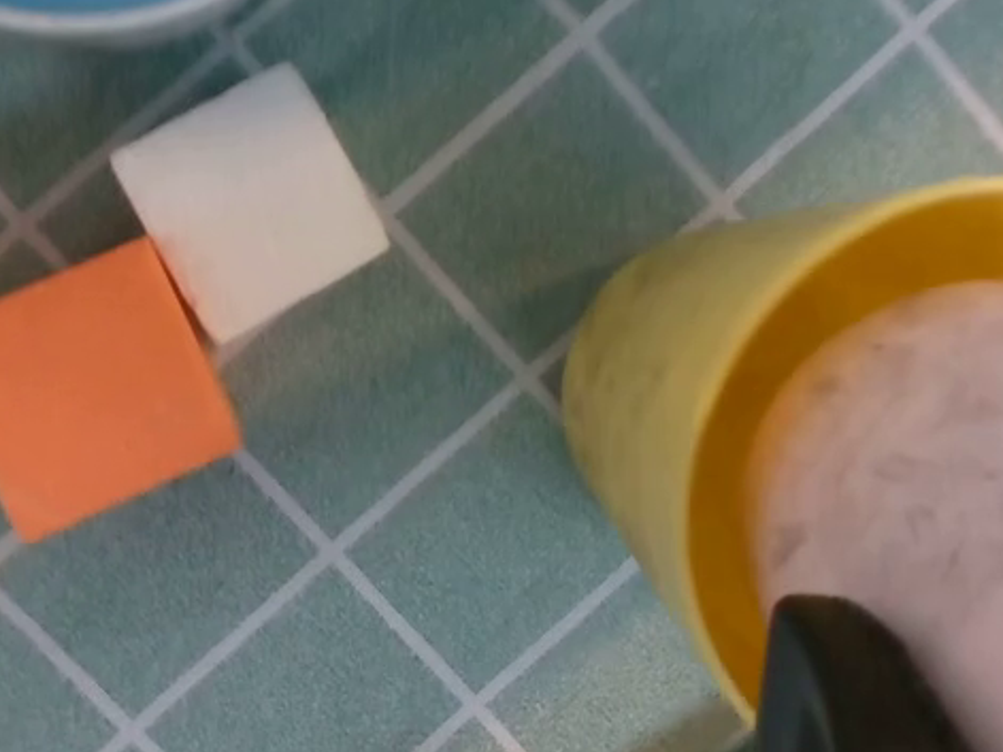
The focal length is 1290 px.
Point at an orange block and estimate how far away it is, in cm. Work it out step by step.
Location: (81, 388)
Edge pixels: (35, 284), (131, 497)
Span in the image = sqrt((131 - 35)**2 + (497 - 284)**2) = 234 px
Physical span ~ 3.4 cm
Depth = focal length * physical span / span in the image = 1290 * 3.4 / 234 = 18.7 cm
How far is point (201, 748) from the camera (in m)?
0.233
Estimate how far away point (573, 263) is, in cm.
23.6
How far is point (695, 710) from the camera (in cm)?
24.4
